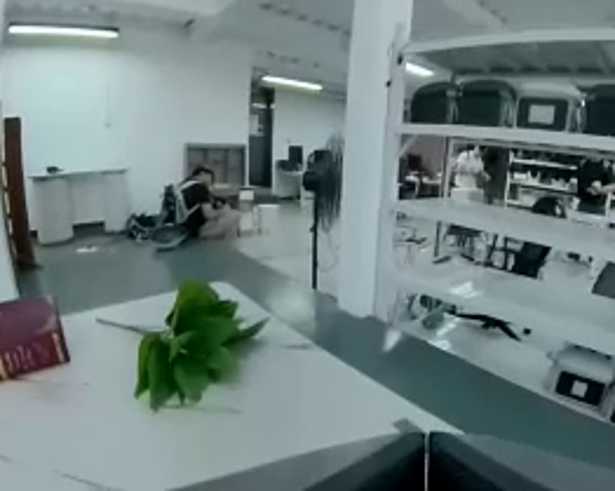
<question>Which is nearer to the camera, would you say: point [365, 283] or point [252, 92]?</question>
<answer>Point [365, 283]</answer>
<question>Find the distance between point [130, 212] and the camera. (Unit: metres) Round it.</question>
<answer>4.5 m</answer>
<question>Is it point [278, 271] or point [508, 414] that's farther from the camera?</question>
<answer>Point [278, 271]</answer>
<question>Which is the closer of the two, point [590, 41] or point [287, 431]?</question>
<answer>Point [287, 431]</answer>
